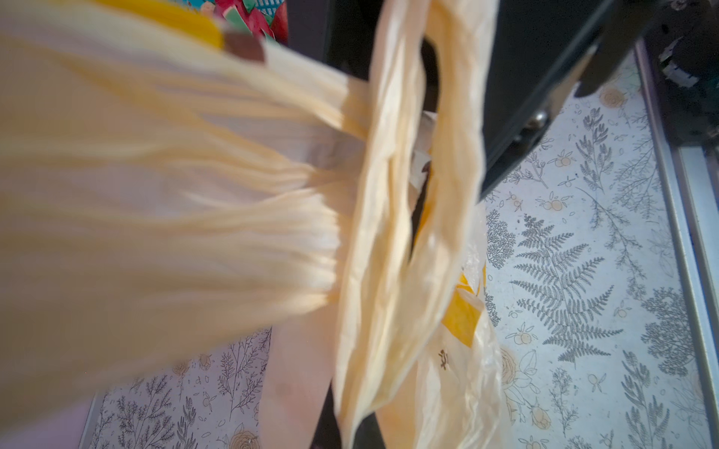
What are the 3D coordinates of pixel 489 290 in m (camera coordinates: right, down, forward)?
(0.169, 0.062, 0.302)

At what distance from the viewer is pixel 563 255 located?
0.969 feet

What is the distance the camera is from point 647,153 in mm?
304

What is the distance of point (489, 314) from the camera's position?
0.971 feet

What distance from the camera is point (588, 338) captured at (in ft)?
0.890

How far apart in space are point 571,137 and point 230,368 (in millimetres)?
536

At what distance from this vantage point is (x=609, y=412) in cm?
25.3

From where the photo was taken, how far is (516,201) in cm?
32.1

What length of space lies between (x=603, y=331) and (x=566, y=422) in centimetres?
9.8

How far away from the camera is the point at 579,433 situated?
0.254 meters

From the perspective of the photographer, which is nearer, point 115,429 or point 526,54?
point 526,54

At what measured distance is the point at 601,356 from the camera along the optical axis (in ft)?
0.870

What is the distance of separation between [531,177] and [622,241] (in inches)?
4.51

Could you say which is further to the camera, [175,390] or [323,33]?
[175,390]

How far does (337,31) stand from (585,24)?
0.165 feet

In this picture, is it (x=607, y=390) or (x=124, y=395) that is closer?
(x=607, y=390)

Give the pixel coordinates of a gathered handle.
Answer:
(195, 202)

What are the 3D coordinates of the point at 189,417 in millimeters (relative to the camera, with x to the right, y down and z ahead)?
(-213, 228, 336)
